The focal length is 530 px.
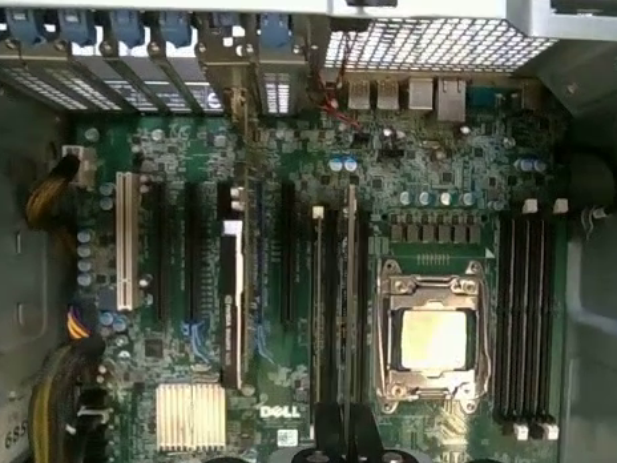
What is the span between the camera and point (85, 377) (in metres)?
0.316

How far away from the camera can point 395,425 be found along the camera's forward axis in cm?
34.2

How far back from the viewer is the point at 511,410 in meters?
0.344

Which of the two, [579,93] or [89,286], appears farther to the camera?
[89,286]

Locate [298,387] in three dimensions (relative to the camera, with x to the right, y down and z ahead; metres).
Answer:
(-0.007, 0.103, 0.341)

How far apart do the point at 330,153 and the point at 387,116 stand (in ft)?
0.144

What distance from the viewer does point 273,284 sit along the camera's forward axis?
34.0 centimetres

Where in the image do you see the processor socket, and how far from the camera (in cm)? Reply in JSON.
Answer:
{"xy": [431, 339], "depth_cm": 33.8}

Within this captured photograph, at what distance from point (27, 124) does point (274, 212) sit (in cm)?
15.0

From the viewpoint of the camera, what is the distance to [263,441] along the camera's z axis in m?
0.340

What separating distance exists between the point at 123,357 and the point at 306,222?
148 millimetres

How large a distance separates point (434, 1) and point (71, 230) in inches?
9.90

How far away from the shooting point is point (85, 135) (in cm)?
33.4

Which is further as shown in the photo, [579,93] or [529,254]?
[529,254]

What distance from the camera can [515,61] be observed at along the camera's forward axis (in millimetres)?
290

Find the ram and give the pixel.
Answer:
(347, 294)

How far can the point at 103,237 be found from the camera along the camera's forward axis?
1.094 ft

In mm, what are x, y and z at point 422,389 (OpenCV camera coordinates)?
(75, 104, 341)
